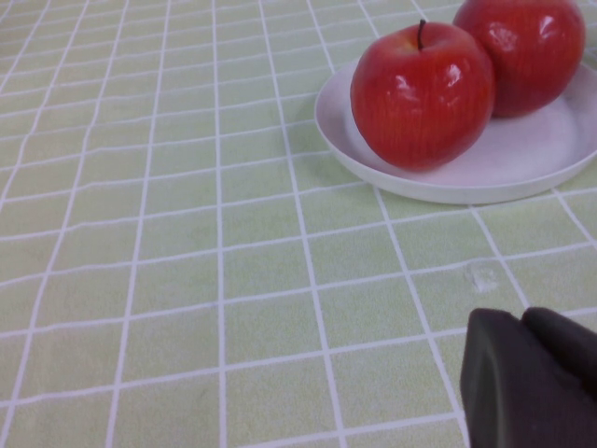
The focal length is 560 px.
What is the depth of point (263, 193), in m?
0.356
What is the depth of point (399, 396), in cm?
24.3
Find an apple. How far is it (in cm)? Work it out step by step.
Pixel: (423, 81)
Opposite edges: (393, 33), (455, 157)
Span in the image = √((455 - 393)² + (157 - 33)²) = 139 px
Actual span ≈ 8.0 cm
Depth = focal length · actual span / span in the image = 560 · 8.0 / 139 = 32.2 cm
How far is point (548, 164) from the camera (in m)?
0.342
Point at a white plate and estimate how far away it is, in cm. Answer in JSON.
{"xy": [520, 158], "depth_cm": 35.0}
